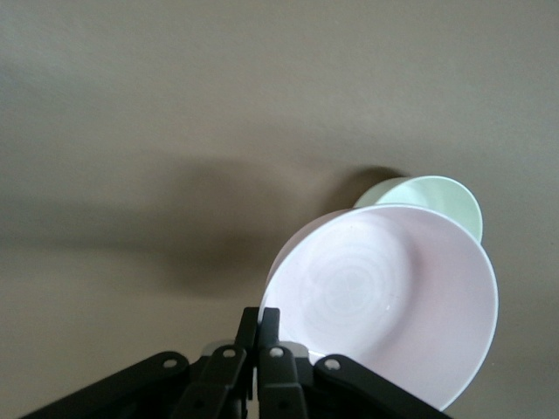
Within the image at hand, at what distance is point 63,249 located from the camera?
0.819 feet

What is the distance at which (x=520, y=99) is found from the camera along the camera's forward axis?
0.302m

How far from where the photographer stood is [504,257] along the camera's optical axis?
0.349 m

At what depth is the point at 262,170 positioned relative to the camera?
266 millimetres

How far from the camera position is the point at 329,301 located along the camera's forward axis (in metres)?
0.207

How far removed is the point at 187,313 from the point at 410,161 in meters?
0.232

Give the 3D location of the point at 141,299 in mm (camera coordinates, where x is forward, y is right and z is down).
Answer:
(274, -114, 71)

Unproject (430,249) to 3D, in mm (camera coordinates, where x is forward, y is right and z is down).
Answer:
(191, 84, 20)

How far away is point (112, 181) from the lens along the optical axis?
244 mm

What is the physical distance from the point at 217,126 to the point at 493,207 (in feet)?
0.895

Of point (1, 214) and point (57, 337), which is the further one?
point (57, 337)

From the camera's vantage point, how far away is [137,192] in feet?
0.820

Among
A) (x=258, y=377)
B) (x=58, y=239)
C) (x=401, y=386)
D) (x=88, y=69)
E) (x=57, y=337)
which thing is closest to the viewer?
(x=258, y=377)

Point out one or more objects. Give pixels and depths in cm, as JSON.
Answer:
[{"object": "pink bowl", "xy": [394, 305], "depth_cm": 21.0}]

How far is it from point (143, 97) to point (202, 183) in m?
0.072

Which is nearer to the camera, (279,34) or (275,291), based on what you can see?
(275,291)

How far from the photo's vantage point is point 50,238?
24.6cm

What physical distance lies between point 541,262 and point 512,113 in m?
0.171
